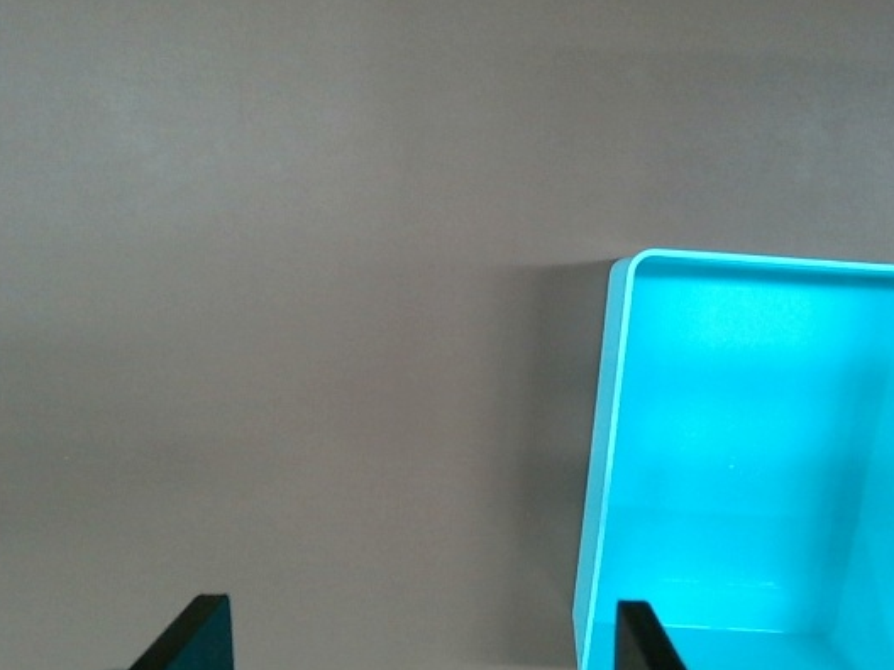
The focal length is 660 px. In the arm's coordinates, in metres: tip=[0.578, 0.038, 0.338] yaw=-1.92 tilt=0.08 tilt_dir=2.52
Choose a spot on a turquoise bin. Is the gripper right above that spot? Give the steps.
Turquoise bin: pixel (801, 410)
Going straight down, the gripper lands at: (463, 367)
Error right in the picture ≈ 0.261 m
Error up in the picture ≈ -0.037 m
Picture right, in the arm's axes = (cos(yaw), sin(yaw)) = (cos(-1.92), sin(-1.92)) = (-0.342, -0.940)
Picture up, in the arm's axes = (-sin(yaw), cos(yaw)) = (0.940, -0.342)
Move = error right × picture right + error up × picture up = 0.261 × (-0.342, -0.940) + (-0.037) × (0.940, -0.342) = (-0.124, -0.233) m
Goal = tip + move = (0.578, 0.038) + (-0.124, -0.233) = (0.454, -0.195) m
Distance to move = √((-0.124)² + (-0.233)²) = 0.264 m
Lined up (within 0.02 m)? 0.264 ≥ 0.02, so no
